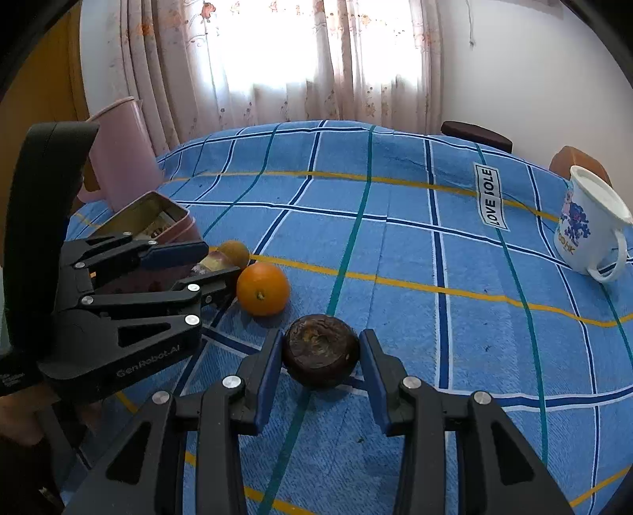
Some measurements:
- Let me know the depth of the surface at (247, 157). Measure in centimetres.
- I'd estimate 34 cm.
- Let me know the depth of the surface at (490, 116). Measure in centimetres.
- I'd estimate 141 cm.
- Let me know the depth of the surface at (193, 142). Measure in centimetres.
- I'd estimate 39 cm.
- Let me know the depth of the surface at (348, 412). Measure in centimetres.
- I'd estimate 11 cm.
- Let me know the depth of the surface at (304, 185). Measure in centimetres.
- I'd estimate 29 cm.
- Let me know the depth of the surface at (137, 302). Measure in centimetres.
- I'd estimate 9 cm.
